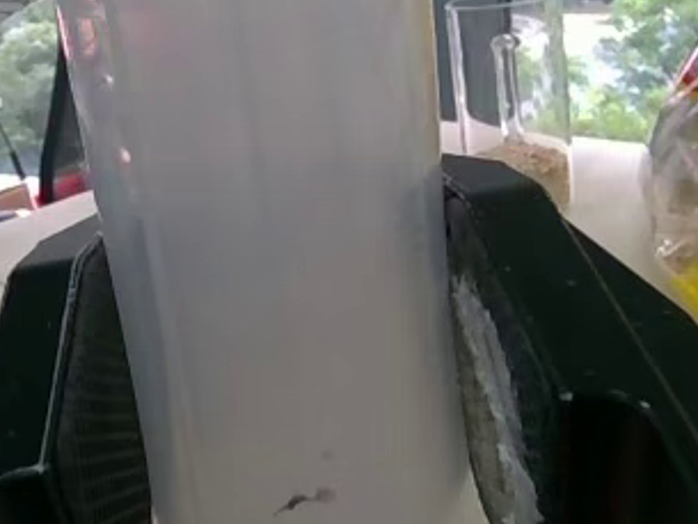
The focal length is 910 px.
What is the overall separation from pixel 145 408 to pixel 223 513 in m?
0.012

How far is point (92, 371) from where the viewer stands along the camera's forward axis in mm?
73

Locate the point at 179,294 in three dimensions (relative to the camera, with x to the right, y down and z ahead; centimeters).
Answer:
(-1.5, 0.3, 7.8)

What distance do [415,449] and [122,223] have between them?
0.034 metres

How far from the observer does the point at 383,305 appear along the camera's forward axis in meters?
0.081

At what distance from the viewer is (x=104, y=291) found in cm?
8.1

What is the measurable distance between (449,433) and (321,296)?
0.067 feet

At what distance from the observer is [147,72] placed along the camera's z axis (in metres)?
0.072

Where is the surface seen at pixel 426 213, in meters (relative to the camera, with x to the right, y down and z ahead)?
(0.007, -0.004, 0.082)

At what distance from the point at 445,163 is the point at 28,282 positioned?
0.041 m

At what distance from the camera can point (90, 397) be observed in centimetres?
7.1

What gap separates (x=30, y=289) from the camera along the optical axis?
0.246 ft

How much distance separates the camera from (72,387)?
0.219 ft

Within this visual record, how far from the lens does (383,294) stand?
81 mm

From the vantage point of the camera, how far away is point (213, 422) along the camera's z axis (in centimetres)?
8.1

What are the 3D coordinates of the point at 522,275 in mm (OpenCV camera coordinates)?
(13, 1, 71)

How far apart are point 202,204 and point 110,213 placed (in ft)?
0.033
